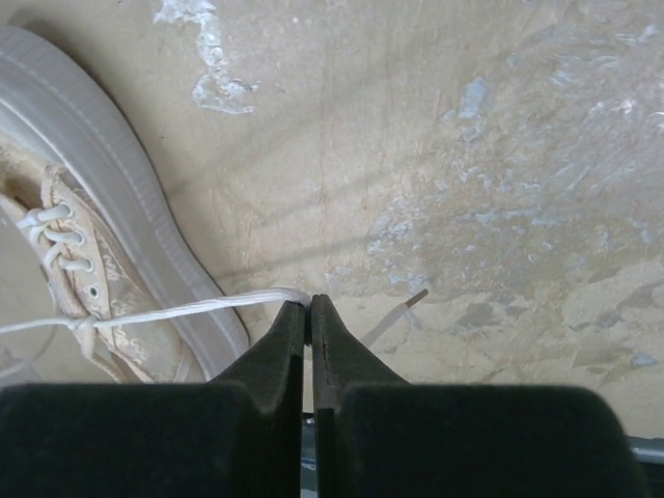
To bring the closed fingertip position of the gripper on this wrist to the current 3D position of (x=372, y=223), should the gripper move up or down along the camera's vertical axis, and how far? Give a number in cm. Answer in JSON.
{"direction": "up", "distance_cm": 3.0}

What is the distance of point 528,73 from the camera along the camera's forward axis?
0.525ft

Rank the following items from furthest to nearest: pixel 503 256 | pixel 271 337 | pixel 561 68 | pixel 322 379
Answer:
1. pixel 503 256
2. pixel 561 68
3. pixel 271 337
4. pixel 322 379

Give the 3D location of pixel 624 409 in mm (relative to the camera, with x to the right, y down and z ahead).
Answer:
(153, 84, 238)

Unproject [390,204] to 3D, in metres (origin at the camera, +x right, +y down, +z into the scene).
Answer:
(0.027, -0.021, 0.214)

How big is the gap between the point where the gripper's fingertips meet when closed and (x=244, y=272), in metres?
0.142

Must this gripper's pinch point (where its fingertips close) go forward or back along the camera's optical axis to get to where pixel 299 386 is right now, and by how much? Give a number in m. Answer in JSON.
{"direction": "back", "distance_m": 0.074}

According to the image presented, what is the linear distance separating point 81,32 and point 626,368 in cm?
31.4

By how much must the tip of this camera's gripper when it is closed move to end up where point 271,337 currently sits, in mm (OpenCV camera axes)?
(-6, 3, -46)

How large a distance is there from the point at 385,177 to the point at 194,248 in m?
0.142

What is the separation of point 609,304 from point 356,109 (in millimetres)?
142

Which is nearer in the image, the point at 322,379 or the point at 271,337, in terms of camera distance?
the point at 322,379

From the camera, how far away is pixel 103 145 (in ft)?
0.740

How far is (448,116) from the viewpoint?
0.179m

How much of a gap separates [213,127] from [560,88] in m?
0.153

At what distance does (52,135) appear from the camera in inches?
8.22

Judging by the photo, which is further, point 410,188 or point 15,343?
point 15,343

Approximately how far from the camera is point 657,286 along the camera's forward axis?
19.1cm

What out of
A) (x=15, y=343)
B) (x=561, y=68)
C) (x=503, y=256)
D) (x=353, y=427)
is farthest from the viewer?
(x=15, y=343)

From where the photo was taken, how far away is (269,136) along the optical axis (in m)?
0.214

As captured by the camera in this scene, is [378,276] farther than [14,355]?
No

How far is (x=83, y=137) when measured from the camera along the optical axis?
218 mm

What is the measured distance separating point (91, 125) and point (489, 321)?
22.5cm

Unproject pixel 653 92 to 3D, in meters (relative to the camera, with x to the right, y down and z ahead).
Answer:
(0.105, -0.051, 0.151)

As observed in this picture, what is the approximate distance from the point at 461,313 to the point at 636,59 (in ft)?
0.443

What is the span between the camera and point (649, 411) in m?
0.233

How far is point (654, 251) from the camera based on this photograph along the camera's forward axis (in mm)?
183
